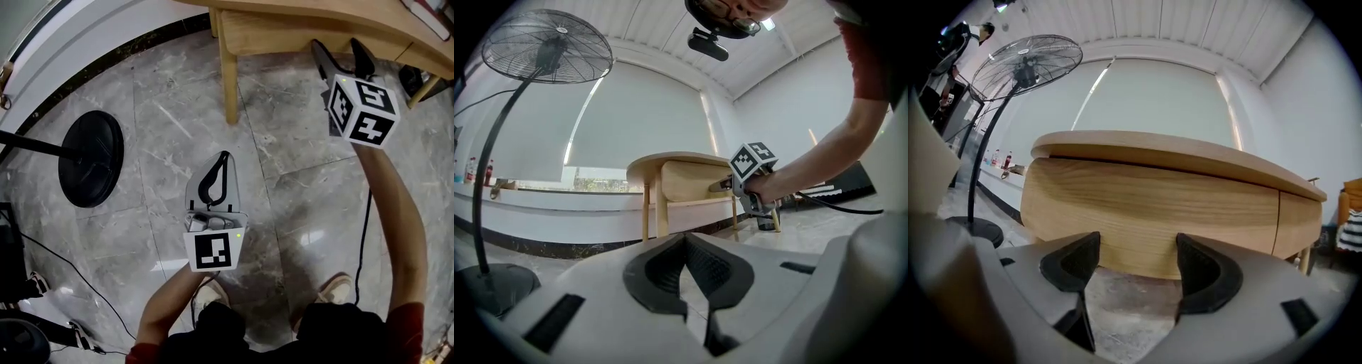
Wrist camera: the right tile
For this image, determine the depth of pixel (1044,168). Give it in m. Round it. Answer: 0.12 meters
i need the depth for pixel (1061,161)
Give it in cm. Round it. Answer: 12 centimeters
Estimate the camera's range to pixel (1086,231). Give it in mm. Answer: 108 millimeters
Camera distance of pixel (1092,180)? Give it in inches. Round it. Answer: 5 inches
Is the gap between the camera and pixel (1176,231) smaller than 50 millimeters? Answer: No
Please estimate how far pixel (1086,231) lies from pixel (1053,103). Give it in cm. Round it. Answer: 176 centimeters
